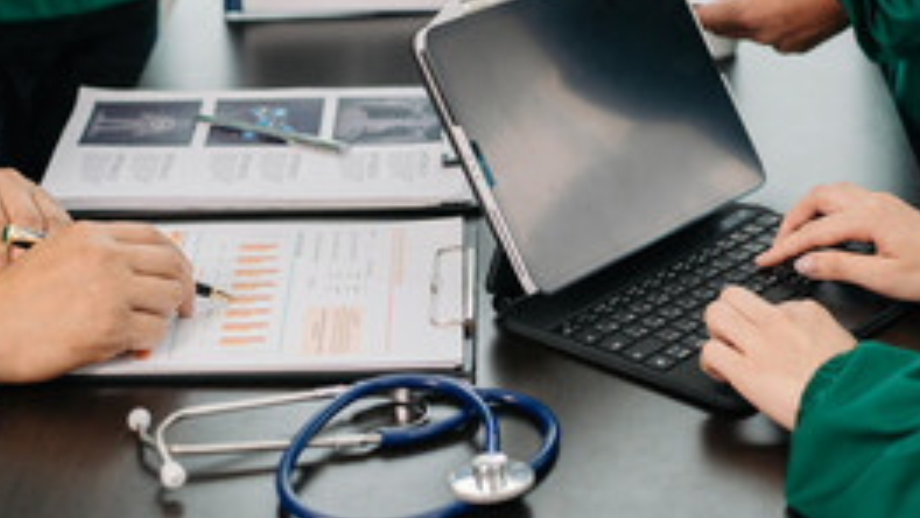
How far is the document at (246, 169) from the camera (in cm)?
126.1
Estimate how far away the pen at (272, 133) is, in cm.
128.9
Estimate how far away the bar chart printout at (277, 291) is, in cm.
100.3
